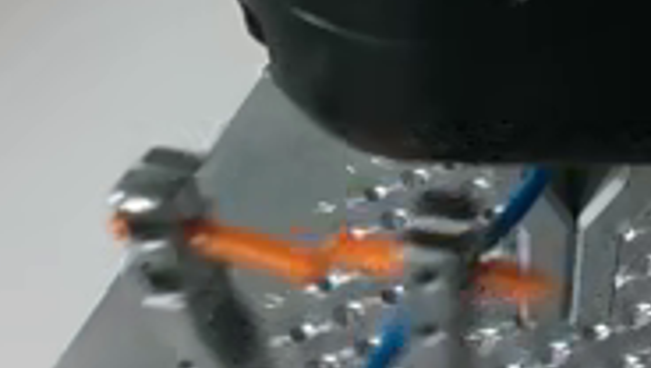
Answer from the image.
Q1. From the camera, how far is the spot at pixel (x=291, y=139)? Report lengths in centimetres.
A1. 37.1 cm

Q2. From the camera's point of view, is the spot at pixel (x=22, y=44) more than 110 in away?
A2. no

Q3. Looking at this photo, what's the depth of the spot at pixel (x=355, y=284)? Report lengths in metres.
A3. 0.315 m

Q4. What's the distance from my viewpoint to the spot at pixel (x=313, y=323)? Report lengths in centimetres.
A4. 30.6 cm

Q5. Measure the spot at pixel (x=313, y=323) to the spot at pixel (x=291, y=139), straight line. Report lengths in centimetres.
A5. 8.5 cm

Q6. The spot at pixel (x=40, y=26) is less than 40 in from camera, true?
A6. no

